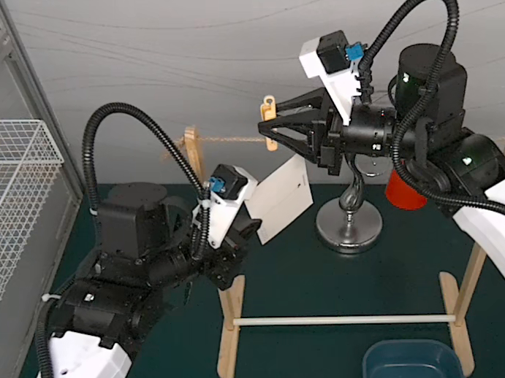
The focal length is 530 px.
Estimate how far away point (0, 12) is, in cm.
91.3
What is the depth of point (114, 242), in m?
0.520
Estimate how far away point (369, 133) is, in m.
0.593
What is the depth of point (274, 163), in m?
0.658
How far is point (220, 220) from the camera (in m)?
0.613
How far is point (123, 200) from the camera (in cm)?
52.1
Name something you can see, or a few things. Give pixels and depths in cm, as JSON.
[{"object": "teal plastic tray", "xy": [427, 374], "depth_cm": 94.1}]
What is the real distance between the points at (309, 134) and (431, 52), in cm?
15.3
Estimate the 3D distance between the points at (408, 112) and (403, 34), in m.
0.491
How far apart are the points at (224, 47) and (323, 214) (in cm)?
39.7
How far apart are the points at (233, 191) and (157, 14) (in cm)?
52.4
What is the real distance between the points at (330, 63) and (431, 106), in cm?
11.2
